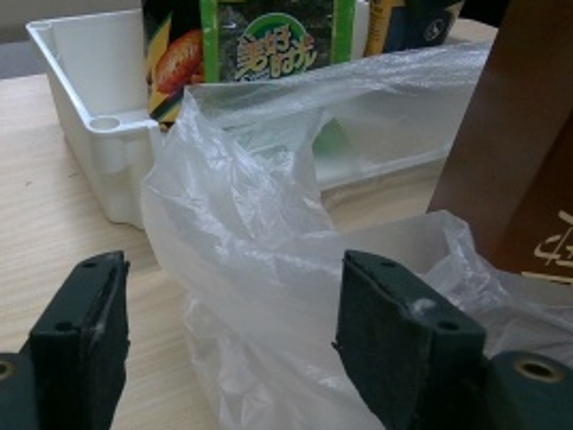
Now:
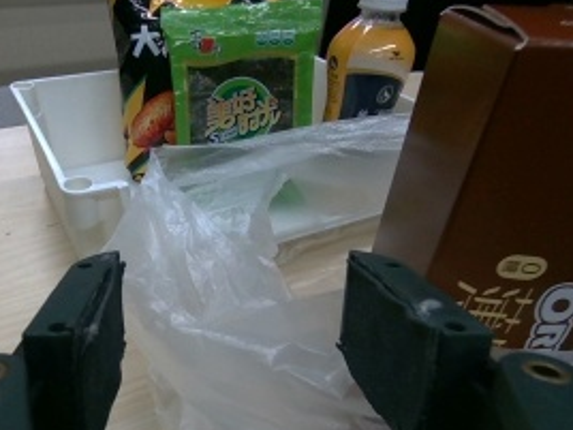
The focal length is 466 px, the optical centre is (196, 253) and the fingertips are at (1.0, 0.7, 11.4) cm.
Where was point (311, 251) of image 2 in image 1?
[349, 201]
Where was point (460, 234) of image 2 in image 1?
[571, 153]
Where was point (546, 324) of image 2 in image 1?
out of view
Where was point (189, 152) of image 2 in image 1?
[225, 92]
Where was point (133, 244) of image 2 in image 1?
[171, 182]
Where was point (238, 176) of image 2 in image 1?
[278, 117]
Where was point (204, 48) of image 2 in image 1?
out of view
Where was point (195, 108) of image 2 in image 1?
[225, 47]
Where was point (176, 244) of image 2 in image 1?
[219, 179]
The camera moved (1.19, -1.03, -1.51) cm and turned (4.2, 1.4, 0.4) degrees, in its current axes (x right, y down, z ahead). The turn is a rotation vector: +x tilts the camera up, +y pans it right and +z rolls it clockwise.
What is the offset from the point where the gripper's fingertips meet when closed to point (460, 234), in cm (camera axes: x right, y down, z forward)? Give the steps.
Match in image 1: (571, 153)
Lens distortion: small
Corrected for the turn = (571, 153) rotated by (-4.2, -1.4, -0.4) degrees = (547, 187)
Shift in x = 547 − 460 = 87 px
Pixels from centre = 547 − 196 = 351 px
Depth = (focal length × move right − pixels from centre × move ahead) ÷ shift = (466 × 1.19 − 351 × (-1.51)) ÷ 87 = (554.54 − (-530.01)) ÷ 87 = 1084.55 ÷ 87 = 12.5 cm
Right of the camera = (x − centre x) × depth ÷ focal length = (460 − 196) × 12.5 ÷ 466 = 7.1 cm
Down from the camera = (y − centre y) × depth ÷ focal length = (234 − 253) × 12.5 ÷ 466 = -0.5 cm
From the fingertips = (right, down, depth) − fingertips = (7.1, -0.5, 12.5) − (1.0, 0.7, 11.4) = (6.1, -1.2, 1.1) cm
Between the fingers? no
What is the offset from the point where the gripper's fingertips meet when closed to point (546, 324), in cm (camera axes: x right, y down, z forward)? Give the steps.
Match in image 1: out of view, so can't triangulate
Depth by eye ≈ 13.4 cm
Right of the camera = (x − centre x) × depth ÷ focal length = (546 − 196) × 13.4 ÷ 466 = 10.1 cm
Down from the camera = (y − centre y) × depth ÷ focal length = (324 − 253) × 13.4 ÷ 466 = 2.0 cm
From the fingertips = (right, down, depth) − fingertips = (10.1, 2.0, 13.4) − (1.0, 0.7, 11.4) = (9.1, 1.3, 2.0) cm
Between the fingers? no
